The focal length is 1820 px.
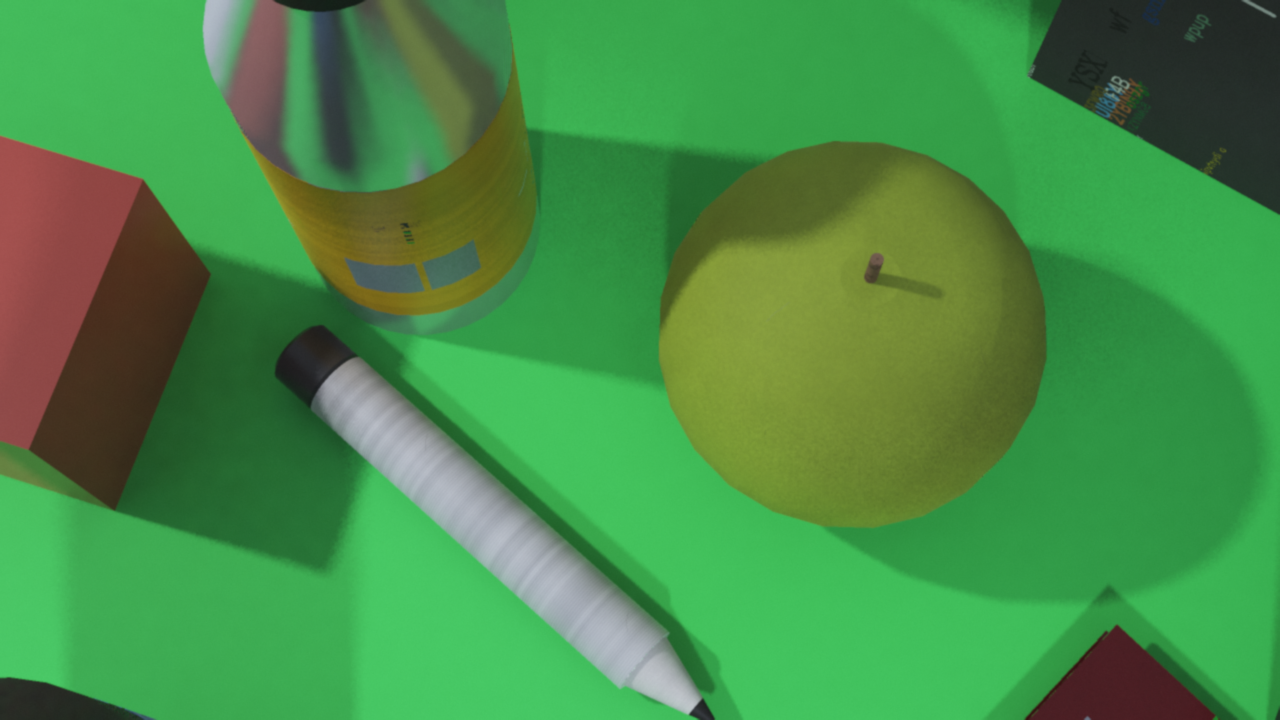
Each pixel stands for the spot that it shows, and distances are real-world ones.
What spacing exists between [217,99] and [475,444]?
10.6 centimetres

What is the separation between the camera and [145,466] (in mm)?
408

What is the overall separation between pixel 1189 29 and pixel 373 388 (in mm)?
189

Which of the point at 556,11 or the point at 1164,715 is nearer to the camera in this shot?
the point at 1164,715

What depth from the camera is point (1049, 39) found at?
1.353 ft

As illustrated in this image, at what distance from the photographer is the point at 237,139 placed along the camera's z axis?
1.411ft

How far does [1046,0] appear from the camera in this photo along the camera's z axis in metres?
0.439

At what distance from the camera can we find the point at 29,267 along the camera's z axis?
14.14 inches

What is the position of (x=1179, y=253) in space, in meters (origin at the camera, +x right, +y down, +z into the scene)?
(0.125, -0.025, 0.421)

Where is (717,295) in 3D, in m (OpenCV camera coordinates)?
(0.015, -0.012, 0.351)

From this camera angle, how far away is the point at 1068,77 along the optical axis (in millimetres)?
422

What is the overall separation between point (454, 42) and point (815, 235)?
80 millimetres

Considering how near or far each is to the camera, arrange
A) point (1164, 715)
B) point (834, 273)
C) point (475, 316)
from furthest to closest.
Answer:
point (475, 316) > point (1164, 715) > point (834, 273)

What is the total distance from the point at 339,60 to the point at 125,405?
12.5cm

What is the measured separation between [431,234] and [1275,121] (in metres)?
0.182

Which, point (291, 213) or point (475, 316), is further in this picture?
point (475, 316)

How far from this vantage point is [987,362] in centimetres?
34.6

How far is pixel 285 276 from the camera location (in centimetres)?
42.0

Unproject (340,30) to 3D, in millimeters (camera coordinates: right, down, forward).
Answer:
(-49, -54, 296)

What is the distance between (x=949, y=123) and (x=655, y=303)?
0.083 m

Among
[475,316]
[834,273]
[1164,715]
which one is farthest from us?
[475,316]

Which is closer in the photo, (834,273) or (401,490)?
(834,273)

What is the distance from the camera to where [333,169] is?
321mm
